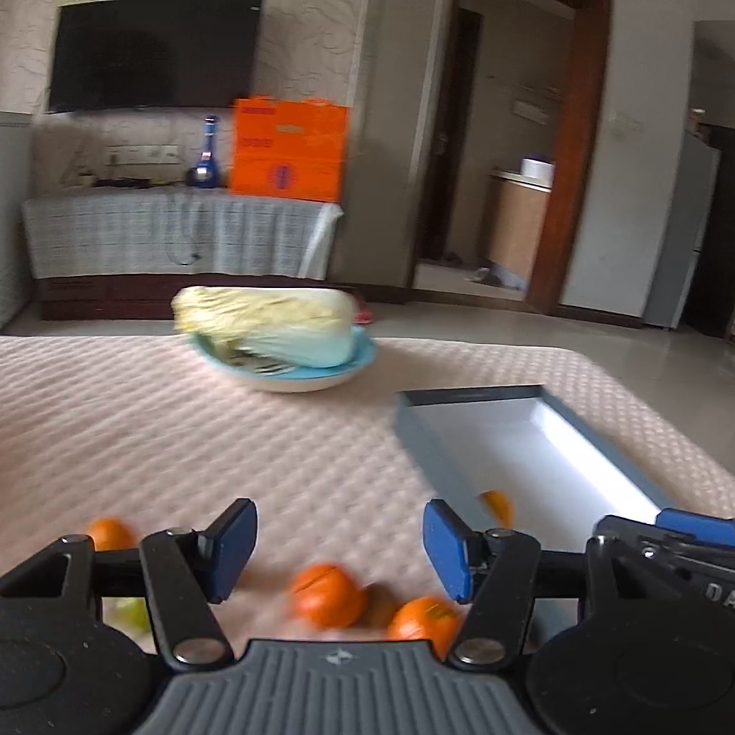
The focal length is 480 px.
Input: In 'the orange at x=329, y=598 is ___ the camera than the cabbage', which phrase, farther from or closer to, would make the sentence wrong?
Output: farther from
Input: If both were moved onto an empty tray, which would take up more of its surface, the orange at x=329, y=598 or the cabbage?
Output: the cabbage
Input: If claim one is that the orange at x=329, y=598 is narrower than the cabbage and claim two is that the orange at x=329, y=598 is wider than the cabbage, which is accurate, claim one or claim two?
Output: claim one
